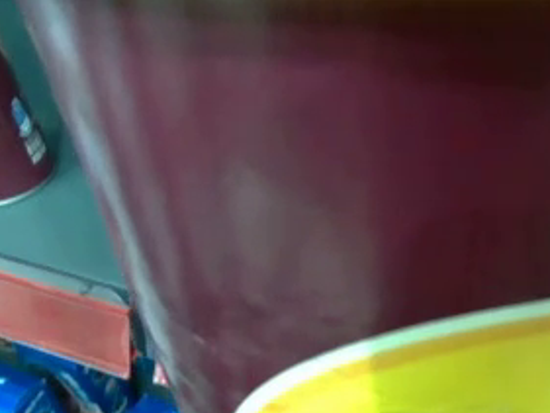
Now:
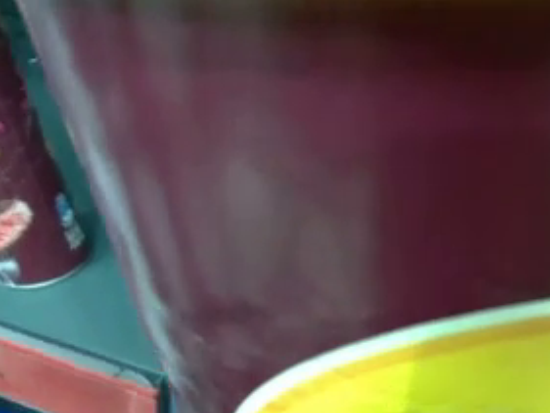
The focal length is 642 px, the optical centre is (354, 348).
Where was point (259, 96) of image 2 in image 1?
on the gripper
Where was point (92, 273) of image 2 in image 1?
[58, 189]
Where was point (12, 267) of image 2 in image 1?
out of view
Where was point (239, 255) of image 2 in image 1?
on the gripper
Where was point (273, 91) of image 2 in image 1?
on the gripper
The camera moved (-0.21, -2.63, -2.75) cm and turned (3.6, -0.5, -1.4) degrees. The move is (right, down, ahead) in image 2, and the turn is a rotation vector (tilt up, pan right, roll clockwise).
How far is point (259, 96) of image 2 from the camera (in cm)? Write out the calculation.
Match in image 1: it moves with the camera, so can't triangulate
Estimated depth ~ 3.9 cm
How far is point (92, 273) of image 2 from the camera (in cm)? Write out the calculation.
Match in image 1: (58, 189)
Lens distortion: small
Without the rotation = (58, 189) rotated by (-3.6, 0.5, 1.4) degrees = (72, 225)
Disparity in y = 225 - 273 = -48 px
Pixels from centre = 225 - 348 = -123 px
Depth = (focal length * move down - pixels from centre * move ahead) / disparity = (642 * (-2.63) - (-123) * (-2.75)) / (-48) = (-1688.46 - 338.25) / (-48) = -2026.71 / (-48) = 42.2 cm
